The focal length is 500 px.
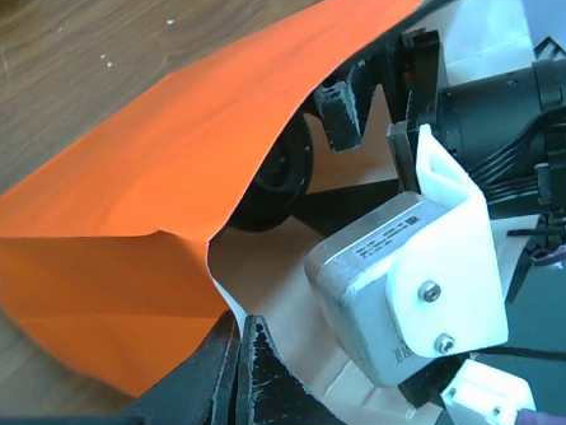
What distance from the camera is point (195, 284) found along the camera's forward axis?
132 mm

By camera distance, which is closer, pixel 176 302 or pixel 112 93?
pixel 176 302

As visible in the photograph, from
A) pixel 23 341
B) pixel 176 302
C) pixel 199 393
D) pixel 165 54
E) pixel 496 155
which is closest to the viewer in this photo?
pixel 199 393

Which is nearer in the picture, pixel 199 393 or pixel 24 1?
pixel 199 393

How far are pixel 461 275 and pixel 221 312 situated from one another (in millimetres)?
65

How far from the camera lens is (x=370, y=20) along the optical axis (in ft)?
0.549

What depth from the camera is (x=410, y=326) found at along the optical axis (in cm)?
12.6

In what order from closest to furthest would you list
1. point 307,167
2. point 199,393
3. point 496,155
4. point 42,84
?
1. point 199,393
2. point 496,155
3. point 307,167
4. point 42,84

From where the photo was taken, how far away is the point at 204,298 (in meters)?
0.137

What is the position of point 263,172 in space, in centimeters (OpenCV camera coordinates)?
(-1.1, -2.2, 27.7)

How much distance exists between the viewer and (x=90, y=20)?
470 millimetres

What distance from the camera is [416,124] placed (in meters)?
0.169

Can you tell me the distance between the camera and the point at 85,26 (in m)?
0.466

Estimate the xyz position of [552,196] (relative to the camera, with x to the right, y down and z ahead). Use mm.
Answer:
(95, -5, 177)

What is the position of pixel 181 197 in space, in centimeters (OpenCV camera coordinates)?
(-2.7, -0.4, 13.3)

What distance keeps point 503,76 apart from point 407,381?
0.120m

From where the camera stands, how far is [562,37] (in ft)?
2.349

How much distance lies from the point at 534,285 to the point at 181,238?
1.657ft

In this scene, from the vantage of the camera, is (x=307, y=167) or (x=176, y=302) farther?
(x=307, y=167)

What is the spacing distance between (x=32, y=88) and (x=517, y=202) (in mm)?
396

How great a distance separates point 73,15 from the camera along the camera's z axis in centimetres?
46.5

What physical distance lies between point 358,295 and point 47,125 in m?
0.373

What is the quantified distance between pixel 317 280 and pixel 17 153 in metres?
0.348
